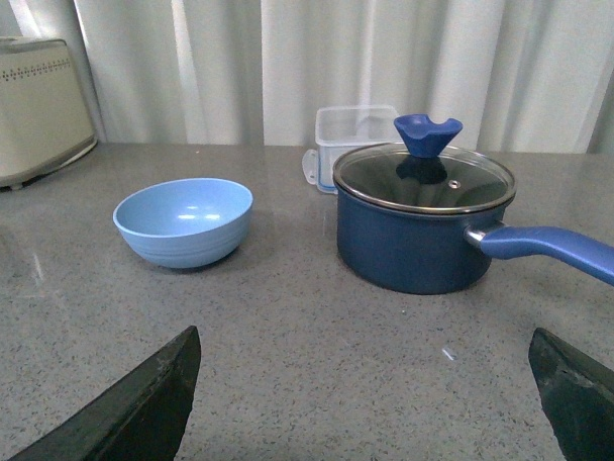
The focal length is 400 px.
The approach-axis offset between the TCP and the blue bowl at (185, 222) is 331 millimetres.
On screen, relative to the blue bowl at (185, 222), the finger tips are lower.
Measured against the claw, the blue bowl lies left.
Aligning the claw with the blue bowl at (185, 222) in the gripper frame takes 166 millimetres left and 134 millimetres down.
